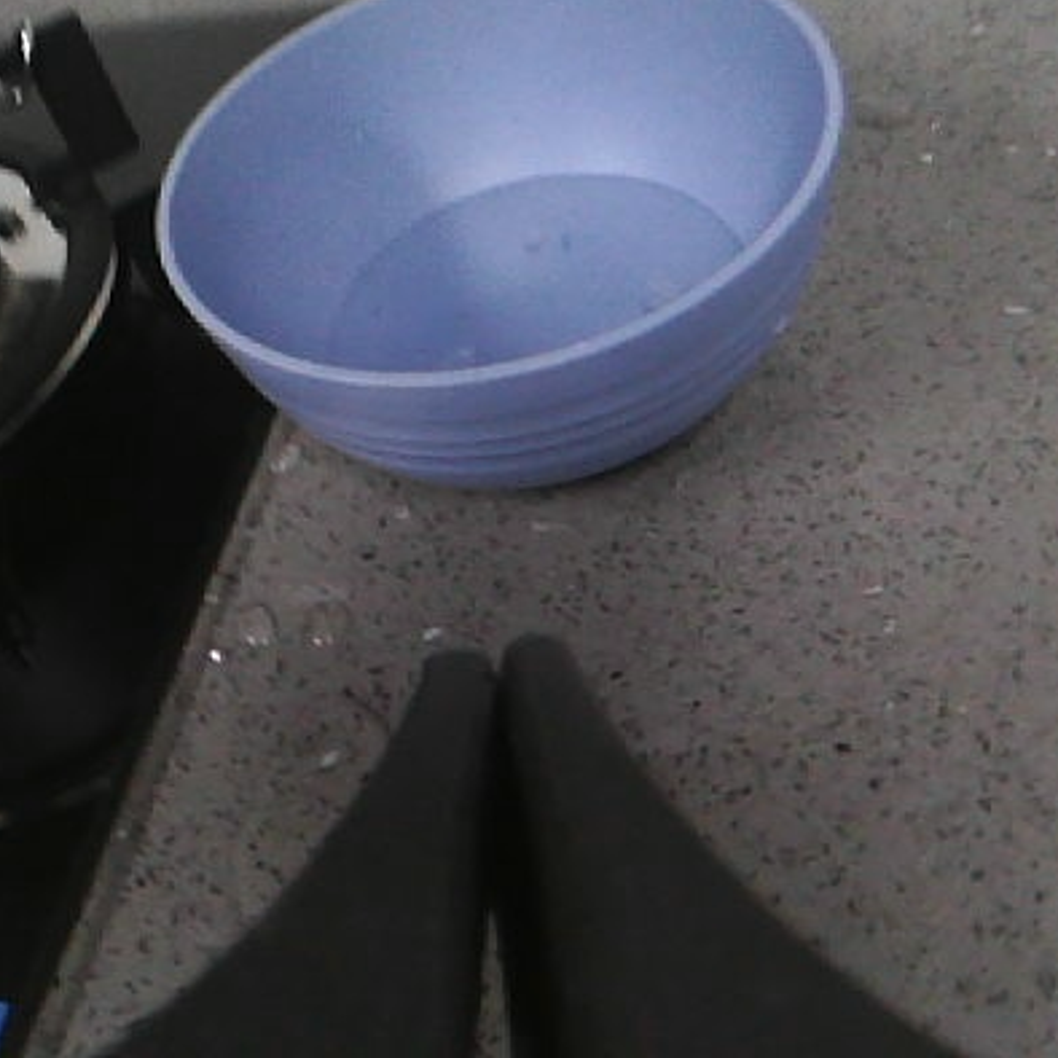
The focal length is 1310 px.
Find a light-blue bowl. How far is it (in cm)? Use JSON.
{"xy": [492, 224], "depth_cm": 34.9}
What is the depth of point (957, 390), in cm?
29.8
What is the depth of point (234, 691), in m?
0.284
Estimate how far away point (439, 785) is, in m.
0.088
